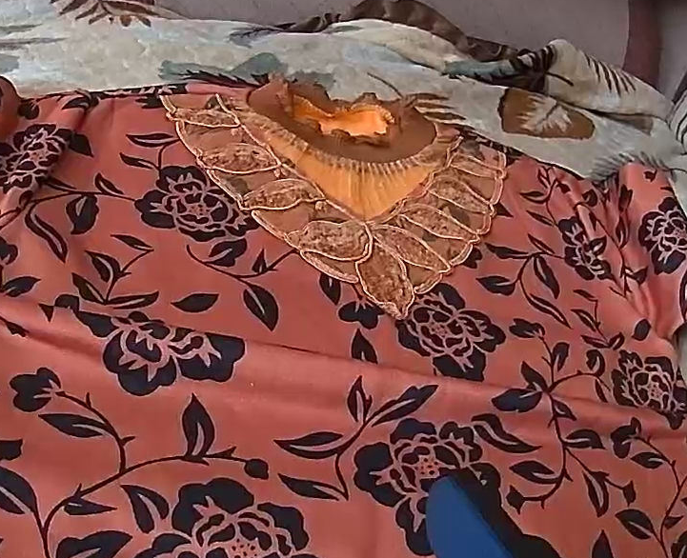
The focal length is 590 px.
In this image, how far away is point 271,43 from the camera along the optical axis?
21.64 inches

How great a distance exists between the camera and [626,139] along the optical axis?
648mm

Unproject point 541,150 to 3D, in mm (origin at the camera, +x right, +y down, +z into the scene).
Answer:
(201, -124, 549)

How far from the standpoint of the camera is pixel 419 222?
1.331ft

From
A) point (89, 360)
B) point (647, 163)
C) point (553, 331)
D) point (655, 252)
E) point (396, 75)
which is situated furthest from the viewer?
point (647, 163)

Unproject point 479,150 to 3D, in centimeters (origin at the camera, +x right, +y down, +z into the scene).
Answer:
(12.1, -10.8, 48.8)

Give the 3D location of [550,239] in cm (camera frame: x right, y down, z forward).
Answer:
(16.5, -3.1, 44.1)

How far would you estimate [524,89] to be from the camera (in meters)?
0.628

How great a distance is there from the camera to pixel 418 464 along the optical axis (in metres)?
0.266

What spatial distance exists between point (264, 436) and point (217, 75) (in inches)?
13.30

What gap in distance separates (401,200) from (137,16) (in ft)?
1.111

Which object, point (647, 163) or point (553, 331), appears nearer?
point (553, 331)

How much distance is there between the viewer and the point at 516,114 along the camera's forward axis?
59.3 cm

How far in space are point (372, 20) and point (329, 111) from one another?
221 millimetres

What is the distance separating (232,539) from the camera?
0.702 feet

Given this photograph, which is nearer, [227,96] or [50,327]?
[50,327]

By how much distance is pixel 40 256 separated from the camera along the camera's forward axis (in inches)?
10.97

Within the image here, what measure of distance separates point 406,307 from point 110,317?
6.73 inches

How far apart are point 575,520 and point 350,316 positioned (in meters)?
0.168

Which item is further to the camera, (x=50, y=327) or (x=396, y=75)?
(x=396, y=75)

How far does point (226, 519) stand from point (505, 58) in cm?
57.3

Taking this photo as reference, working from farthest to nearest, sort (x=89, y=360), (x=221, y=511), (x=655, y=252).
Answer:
(x=655, y=252) > (x=89, y=360) > (x=221, y=511)

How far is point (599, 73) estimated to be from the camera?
0.654m
